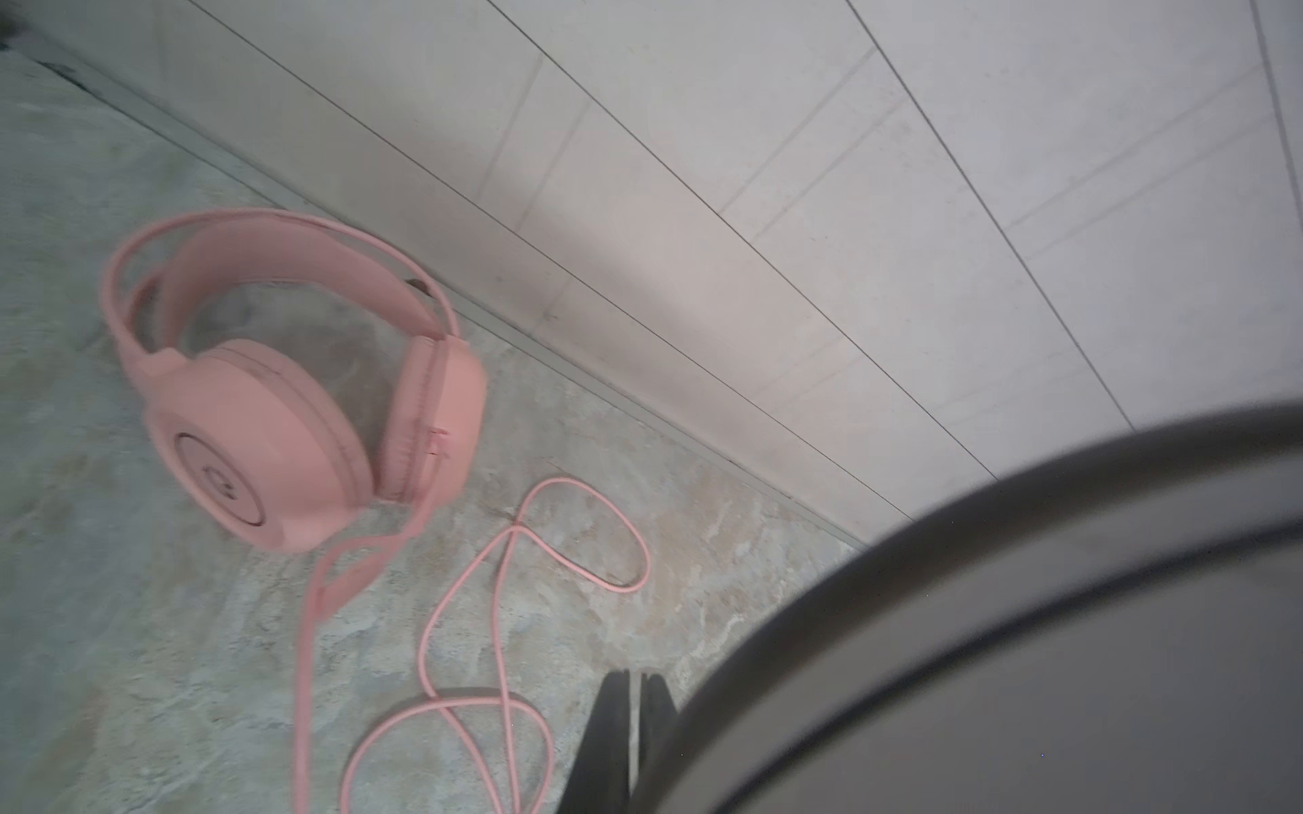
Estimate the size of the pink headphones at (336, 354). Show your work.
Real size ~ 22.3 cm
Edge pixels: (147, 428), (452, 310)
Size in the image = sqrt((452 - 147)**2 + (428 - 310)**2) = 327 px
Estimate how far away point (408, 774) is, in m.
0.26
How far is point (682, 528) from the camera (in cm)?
47.3
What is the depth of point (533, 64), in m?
0.30
